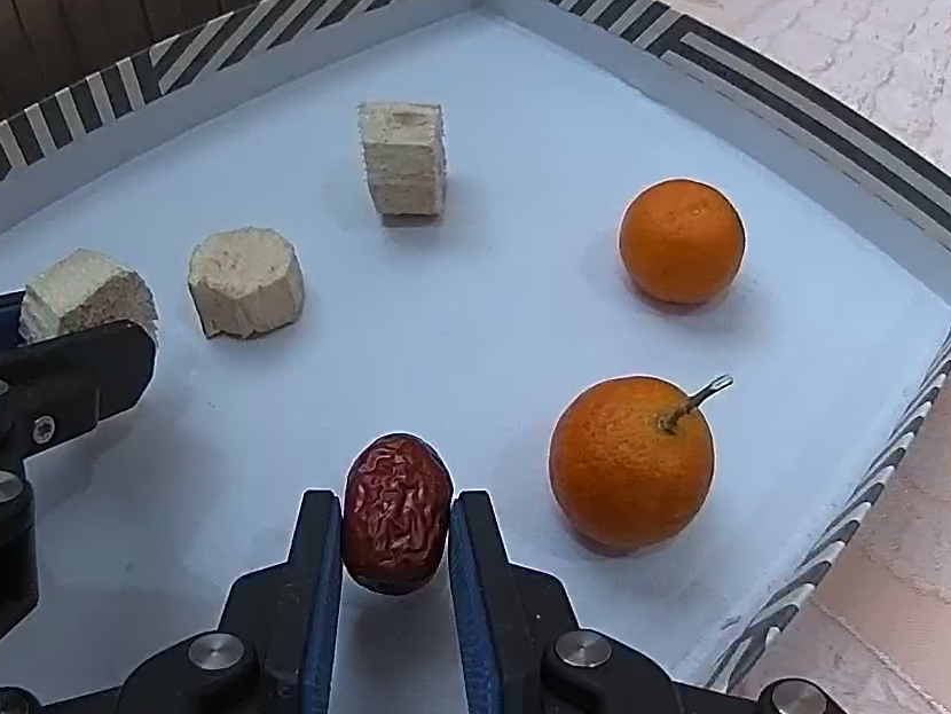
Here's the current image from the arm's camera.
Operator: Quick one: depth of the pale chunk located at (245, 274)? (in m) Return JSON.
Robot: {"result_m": 0.163}
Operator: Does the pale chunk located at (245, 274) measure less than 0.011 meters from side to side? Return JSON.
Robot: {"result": false}
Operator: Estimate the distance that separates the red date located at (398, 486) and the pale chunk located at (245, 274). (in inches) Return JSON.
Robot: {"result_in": 2.8}
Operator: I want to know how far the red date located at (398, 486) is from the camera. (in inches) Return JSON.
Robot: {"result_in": 4.6}
